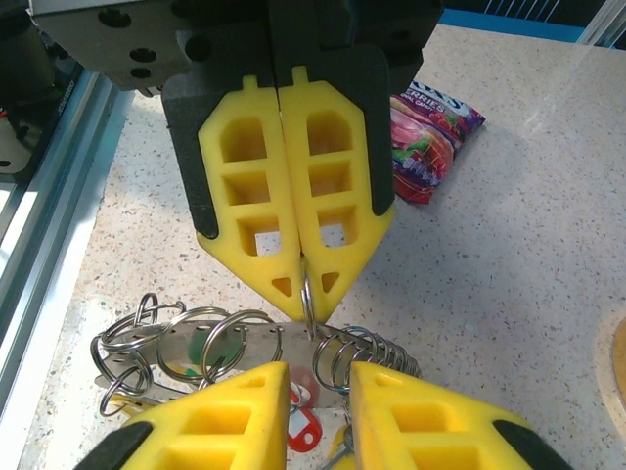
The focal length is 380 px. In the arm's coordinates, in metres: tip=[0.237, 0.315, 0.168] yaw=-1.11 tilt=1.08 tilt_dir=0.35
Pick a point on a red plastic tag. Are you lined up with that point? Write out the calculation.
Red plastic tag: at (303, 432)
Where the gripper would land if lowered vertically: (269, 451)
Offset right in the image ≈ 0.020 m
Offset up in the image ≈ 0.010 m
Image right, in the arm's axes = (cos(yaw), sin(yaw)) = (cos(-1.11), sin(-1.11)) = (0.445, -0.896)
Image up, in the arm's axes = (-sin(yaw), cos(yaw)) = (0.896, 0.445)
Move = offset right * image right + offset up * image up = 0.020 * (0.445, -0.896) + 0.010 * (0.896, 0.445) = (0.018, -0.013) m
Goal = tip + move = (0.237, 0.315) + (0.018, -0.013) = (0.255, 0.302) m
Length of the move = sqrt(0.018^2 + (-0.013)^2) = 0.022 m
Lined up (within 0.02 m)? 0.022 >= 0.02, so no
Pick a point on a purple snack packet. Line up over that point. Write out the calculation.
Purple snack packet: at (430, 136)
Where the gripper would land if lowered vertically: (269, 451)
Offset right in the image ≈ 0.132 m
Offset up in the image ≈ 0.256 m
Image right, in the arm's axes = (cos(yaw), sin(yaw)) = (cos(-1.11), sin(-1.11)) = (0.445, -0.896)
Image up, in the arm's axes = (-sin(yaw), cos(yaw)) = (0.896, 0.445)
Move = offset right * image right + offset up * image up = 0.132 * (0.445, -0.896) + 0.256 * (0.896, 0.445) = (0.288, -0.004) m
Goal = tip + move = (0.237, 0.315) + (0.288, -0.004) = (0.525, 0.311) m
Length of the move = sqrt(0.288^2 + (-0.004)^2) = 0.288 m
Lined up to begin with (within 0.02 m)? 0.288 >= 0.02, so no
